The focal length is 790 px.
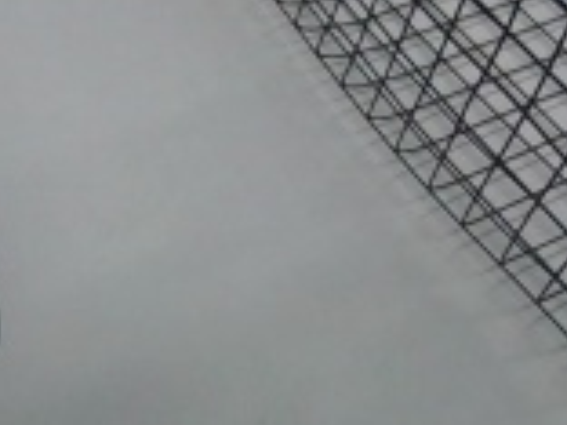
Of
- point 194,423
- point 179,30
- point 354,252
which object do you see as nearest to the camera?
point 194,423

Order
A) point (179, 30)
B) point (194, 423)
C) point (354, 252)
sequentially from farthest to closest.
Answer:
point (179, 30) → point (354, 252) → point (194, 423)

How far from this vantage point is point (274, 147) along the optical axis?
0.700 ft

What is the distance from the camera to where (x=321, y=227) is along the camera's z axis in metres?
0.199

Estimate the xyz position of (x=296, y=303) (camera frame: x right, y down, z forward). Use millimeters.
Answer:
(3, 21, 185)

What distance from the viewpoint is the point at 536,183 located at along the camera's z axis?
0.696 ft

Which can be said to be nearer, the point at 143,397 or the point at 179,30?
the point at 143,397

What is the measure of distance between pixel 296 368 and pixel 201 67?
0.098 m

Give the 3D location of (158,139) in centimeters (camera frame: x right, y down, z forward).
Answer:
(-3.3, -1.9, 21.1)

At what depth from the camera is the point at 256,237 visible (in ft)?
0.640

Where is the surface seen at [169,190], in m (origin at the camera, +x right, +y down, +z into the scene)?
(-0.029, -0.005, 0.202)

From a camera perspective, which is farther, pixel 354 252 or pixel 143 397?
pixel 354 252

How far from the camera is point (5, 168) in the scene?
0.662 feet

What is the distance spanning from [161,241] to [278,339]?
0.125 ft

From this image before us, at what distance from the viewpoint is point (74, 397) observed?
16.7 cm

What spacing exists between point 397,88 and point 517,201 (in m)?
0.050

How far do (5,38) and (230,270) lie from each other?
0.337 ft

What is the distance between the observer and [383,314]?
185 millimetres

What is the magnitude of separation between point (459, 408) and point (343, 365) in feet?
0.089

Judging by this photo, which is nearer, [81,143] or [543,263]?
[543,263]

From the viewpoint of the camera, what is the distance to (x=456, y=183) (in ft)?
0.680

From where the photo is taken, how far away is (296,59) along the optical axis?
23.4cm

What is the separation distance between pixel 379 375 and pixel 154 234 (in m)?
0.064
